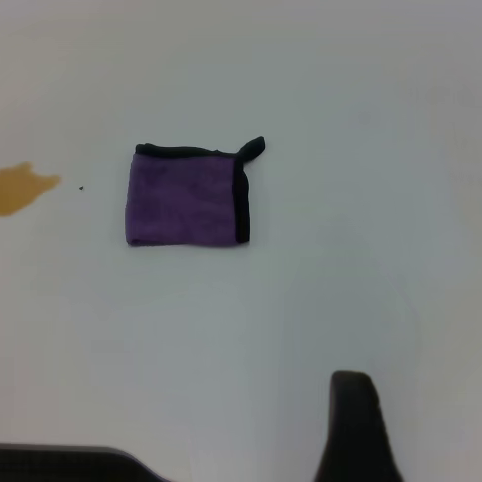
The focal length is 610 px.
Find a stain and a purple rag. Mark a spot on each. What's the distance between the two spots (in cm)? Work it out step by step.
Stain: pixel (12, 188), depth ≈ 59.0 cm
Purple rag: pixel (186, 191), depth ≈ 57.4 cm
Gap across the image ≈ 16.8 cm
Depth gap = 59.0 - 57.4 = 1.6 cm
Straight-line distance = sqrt(gap across the image^2 + depth gap^2) = sqrt(16.8^2 + 1.6^2) = 16.9 cm
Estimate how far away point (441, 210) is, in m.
0.574
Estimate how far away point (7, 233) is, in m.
0.562
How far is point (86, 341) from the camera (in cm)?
50.5
